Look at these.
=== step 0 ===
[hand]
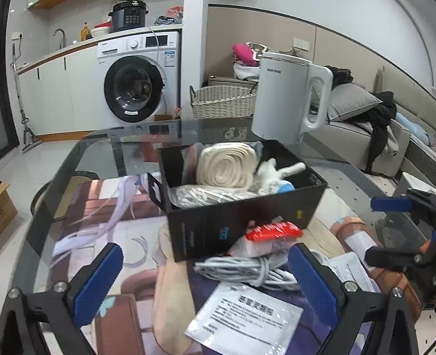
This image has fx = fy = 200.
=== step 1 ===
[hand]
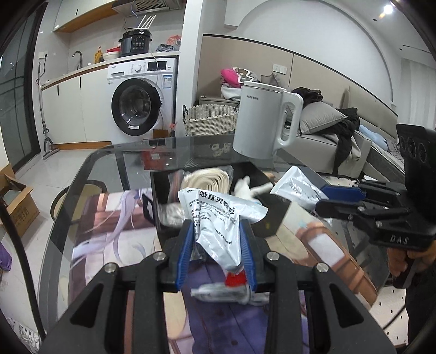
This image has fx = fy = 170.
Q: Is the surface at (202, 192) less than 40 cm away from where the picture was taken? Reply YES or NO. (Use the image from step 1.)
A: YES
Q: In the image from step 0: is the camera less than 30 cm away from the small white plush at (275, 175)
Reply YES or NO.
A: YES
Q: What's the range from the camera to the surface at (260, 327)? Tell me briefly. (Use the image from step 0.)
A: Roughly 13.2 cm.
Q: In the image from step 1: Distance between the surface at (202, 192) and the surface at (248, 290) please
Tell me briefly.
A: About 11.8 cm apart.
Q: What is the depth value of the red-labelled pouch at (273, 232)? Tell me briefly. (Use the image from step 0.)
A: Maybe 15.6 cm.
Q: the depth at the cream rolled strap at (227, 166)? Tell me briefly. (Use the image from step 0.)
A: The depth is 25.1 cm.
